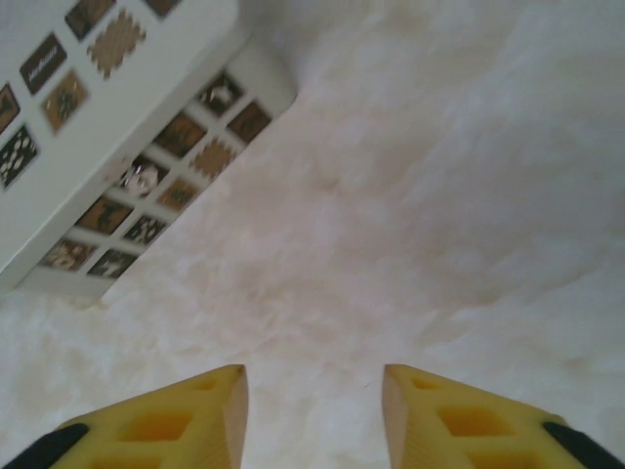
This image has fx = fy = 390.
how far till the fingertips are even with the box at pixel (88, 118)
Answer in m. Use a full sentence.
Ignoring sideways offset, the box is ahead of the fingertips along the tool axis by 0.176 m.
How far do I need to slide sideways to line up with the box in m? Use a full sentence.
Lining my fingers up with the box takes a sideways move of 0.139 m left.
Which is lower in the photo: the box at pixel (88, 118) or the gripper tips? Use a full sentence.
The gripper tips are lower in the photo.
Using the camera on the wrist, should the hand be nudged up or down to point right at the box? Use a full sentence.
In the camera picture, the jaws need to travel toward the box by going up.
